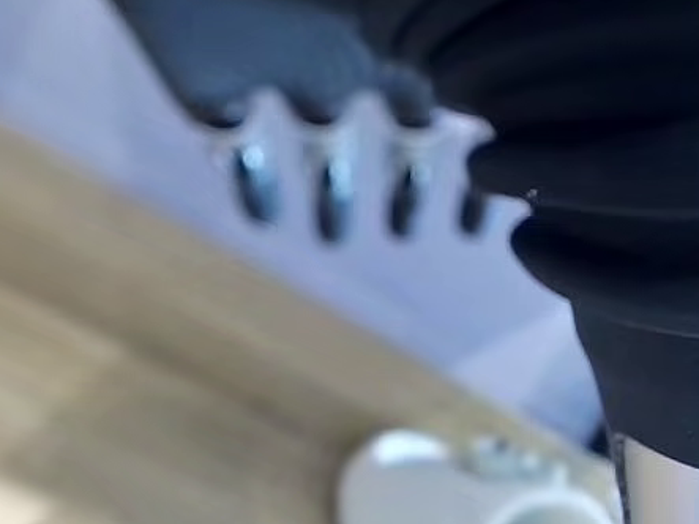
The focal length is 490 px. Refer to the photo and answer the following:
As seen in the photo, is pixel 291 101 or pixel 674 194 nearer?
pixel 674 194

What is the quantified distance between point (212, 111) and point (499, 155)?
2.76 inches

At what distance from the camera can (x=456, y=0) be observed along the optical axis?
67 mm

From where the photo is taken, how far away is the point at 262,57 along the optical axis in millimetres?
99

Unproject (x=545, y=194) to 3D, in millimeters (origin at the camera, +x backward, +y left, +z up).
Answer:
(-71, -28, 10)

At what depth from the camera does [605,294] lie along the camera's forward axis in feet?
0.238

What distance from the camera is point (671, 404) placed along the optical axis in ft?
0.274

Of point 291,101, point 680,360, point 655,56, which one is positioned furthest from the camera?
point 291,101

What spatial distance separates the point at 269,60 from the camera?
100 millimetres

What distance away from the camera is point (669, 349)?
0.262 feet

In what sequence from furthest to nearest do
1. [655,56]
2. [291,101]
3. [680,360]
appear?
[291,101]
[680,360]
[655,56]

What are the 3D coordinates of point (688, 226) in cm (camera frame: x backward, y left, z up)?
(-6.4, -4.6, 0.5)

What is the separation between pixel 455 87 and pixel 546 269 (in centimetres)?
3.2

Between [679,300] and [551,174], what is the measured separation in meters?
0.025

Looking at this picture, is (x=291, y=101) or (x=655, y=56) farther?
(x=291, y=101)

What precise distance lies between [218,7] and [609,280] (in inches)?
2.95

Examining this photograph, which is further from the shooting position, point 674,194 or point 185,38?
point 185,38

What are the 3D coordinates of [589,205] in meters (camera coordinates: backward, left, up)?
(-0.066, -0.033, 0.008)

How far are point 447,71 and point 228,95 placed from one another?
0.055m

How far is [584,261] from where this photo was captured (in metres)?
0.076

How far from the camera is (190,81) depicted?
0.109 meters

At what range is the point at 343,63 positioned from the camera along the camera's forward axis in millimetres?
99
